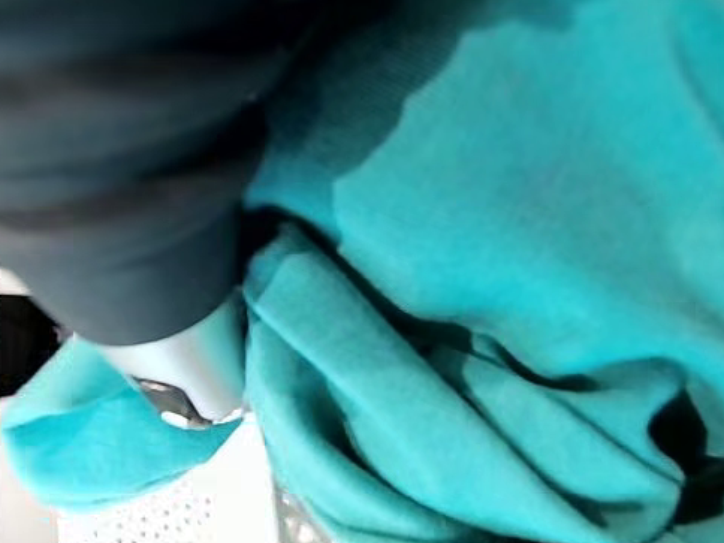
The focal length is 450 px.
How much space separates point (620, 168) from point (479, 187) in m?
0.024

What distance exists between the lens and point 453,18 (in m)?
0.069

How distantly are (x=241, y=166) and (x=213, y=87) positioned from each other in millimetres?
12

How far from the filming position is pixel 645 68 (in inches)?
2.83

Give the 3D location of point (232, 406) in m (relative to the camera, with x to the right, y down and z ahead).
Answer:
(-0.029, 0.030, 0.098)

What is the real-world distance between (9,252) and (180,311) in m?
0.026

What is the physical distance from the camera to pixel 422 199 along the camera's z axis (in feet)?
0.236

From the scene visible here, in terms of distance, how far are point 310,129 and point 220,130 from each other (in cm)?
1.5

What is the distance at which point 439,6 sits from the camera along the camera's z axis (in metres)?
0.068

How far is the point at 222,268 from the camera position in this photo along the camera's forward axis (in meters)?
0.079

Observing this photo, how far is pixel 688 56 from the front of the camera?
0.072m

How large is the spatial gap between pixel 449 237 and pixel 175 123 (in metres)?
0.042

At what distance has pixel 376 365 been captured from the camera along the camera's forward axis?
0.072m

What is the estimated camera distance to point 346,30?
7.0cm

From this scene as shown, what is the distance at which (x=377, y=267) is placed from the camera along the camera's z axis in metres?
0.076

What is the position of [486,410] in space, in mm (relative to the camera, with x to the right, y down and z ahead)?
(21, 23, 75)

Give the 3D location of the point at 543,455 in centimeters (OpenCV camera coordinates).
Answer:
(3.0, 3.0, 7.3)
